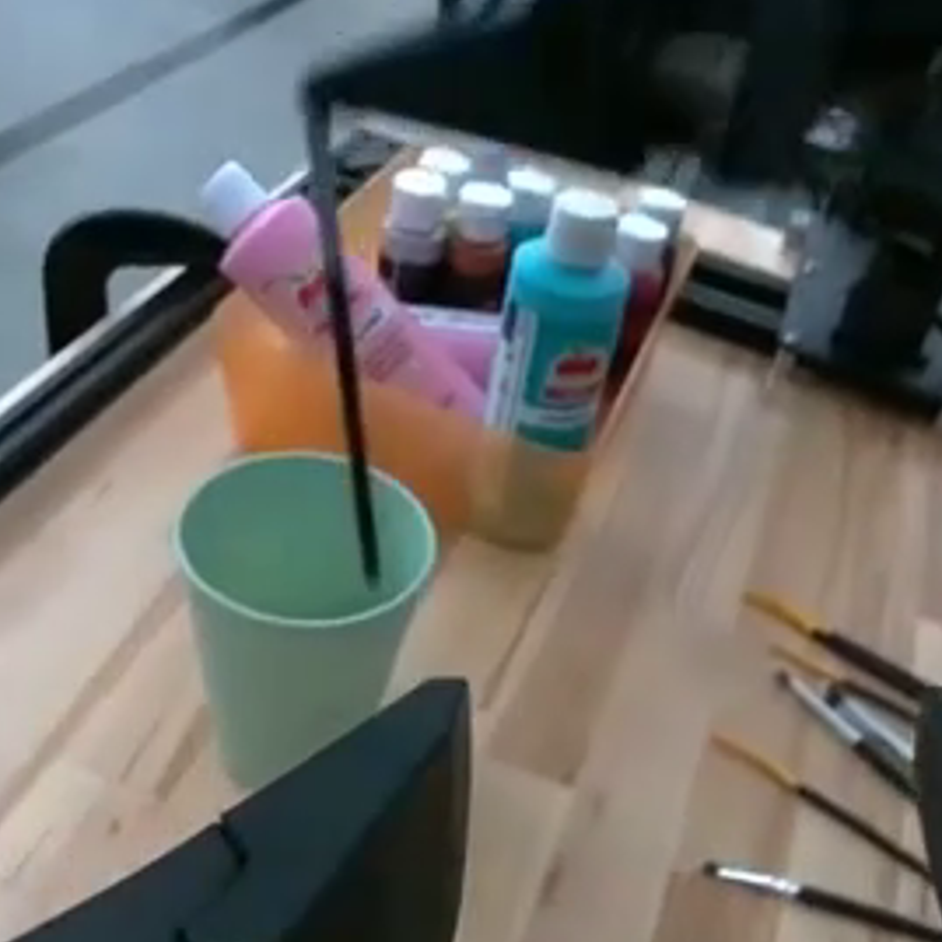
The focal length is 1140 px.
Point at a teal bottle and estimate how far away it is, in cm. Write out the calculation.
Pixel: (569, 281)
Edge pixels: (507, 307), (617, 329)
Apparent size = √((617 − 507)² + (329 − 307)²) = 112 px
Physical size ≈ 4.6 cm
Distance = focal length × physical size / apparent size = 1140 × 4.6 / 112 = 46.8 cm
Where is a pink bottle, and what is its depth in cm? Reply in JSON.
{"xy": [274, 264], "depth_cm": 49.9}
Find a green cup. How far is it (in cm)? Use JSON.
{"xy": [288, 670], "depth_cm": 35.3}
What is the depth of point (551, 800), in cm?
44.1
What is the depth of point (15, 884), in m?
0.367
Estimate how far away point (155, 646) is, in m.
0.451
